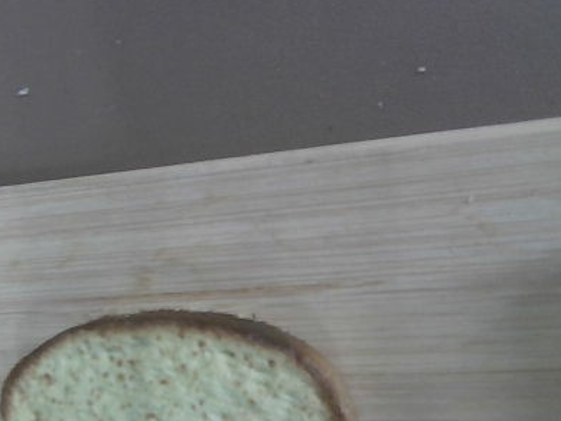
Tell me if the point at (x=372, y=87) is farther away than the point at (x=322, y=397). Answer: yes
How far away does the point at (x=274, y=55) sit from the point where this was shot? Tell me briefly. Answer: Looks like 0.207 meters.
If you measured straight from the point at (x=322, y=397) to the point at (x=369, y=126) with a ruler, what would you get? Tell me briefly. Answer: That's roughly 0.080 meters.
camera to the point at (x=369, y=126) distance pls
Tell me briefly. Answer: Approximately 0.201 meters.
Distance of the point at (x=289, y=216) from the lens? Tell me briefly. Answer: Depth: 0.190 meters.
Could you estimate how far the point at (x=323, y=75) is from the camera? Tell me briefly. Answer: Depth: 0.204 meters.
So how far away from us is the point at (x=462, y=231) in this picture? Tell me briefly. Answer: Approximately 0.180 meters.
